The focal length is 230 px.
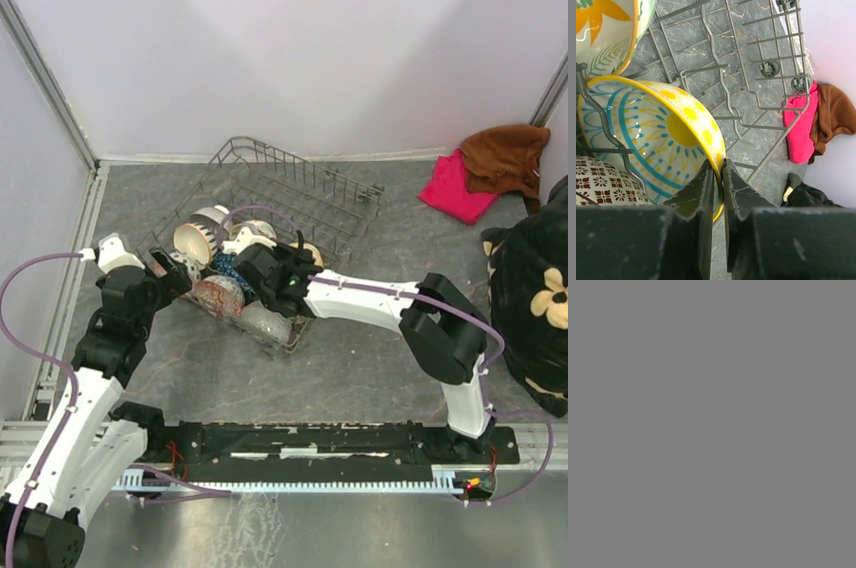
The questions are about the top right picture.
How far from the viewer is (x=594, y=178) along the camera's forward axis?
121mm

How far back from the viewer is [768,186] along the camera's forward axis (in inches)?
19.13

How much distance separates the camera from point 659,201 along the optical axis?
0.190m

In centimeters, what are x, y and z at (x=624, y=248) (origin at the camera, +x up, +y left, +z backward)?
(-1.5, 1.2, -3.1)

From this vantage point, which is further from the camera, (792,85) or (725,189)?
(792,85)

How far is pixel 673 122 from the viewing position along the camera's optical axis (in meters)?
0.184

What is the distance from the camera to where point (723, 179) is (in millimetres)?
108

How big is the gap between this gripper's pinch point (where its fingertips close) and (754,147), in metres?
0.286

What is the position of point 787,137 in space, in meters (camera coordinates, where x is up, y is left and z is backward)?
(0.006, -0.168, -0.527)

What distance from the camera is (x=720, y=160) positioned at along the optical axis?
13.1 centimetres

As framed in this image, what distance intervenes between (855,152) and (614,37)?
0.721m

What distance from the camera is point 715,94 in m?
0.326

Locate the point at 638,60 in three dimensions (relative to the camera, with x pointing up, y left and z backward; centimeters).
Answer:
(8.0, 7.8, -23.1)

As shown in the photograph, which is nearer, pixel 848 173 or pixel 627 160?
pixel 627 160

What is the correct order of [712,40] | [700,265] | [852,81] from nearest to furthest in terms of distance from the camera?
1. [700,265]
2. [712,40]
3. [852,81]

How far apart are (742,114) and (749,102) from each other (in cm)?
3.1

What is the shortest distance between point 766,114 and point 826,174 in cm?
36.8

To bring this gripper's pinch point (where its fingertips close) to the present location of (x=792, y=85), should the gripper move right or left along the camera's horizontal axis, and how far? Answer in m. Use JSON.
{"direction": "right", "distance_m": 0.120}

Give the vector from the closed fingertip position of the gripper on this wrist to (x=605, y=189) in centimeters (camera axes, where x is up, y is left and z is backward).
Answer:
(-0.9, 5.9, 2.9)

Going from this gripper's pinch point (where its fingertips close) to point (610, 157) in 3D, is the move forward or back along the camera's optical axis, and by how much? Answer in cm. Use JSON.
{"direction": "forward", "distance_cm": 3.4}

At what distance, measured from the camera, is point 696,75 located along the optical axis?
294 millimetres

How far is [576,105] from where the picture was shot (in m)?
0.191

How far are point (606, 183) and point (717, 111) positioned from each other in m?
0.228

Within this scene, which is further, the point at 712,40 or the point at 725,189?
the point at 712,40

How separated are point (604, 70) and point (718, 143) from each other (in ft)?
0.269

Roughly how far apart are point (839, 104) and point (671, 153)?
0.609m

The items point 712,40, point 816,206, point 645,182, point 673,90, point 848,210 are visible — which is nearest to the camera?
point 848,210
